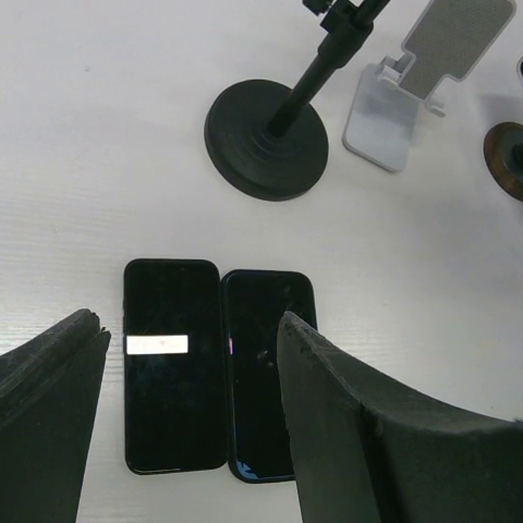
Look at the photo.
Query: After exchanging the two side halves of this picture, would the left half contain the part of the small silver folding stand @ (x=458, y=27)?
Result: yes
Query: If something struck the small silver folding stand @ (x=458, y=27) on its right as seen in the photo, would the small silver folding stand @ (x=458, y=27) move toward the edge or the middle of the frame?
Result: the middle
